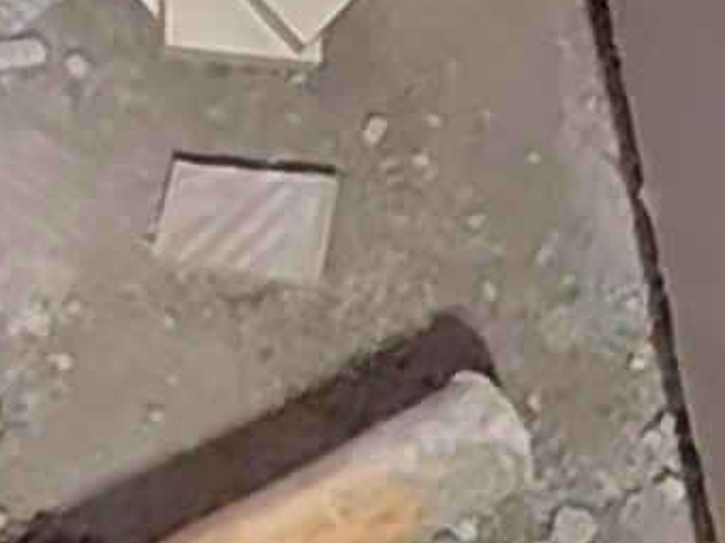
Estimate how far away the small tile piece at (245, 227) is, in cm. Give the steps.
Opposite edges: (160, 201), (331, 231)
True size ~ 5.1 cm
Size in pixels = sqrt((331 - 160)**2 + (231 - 201)**2) = 174 px
Focal length ~ 1640 px
Depth = focal length * true size / size in pixels = 1640 * 5.1 / 174 = 48.1 cm
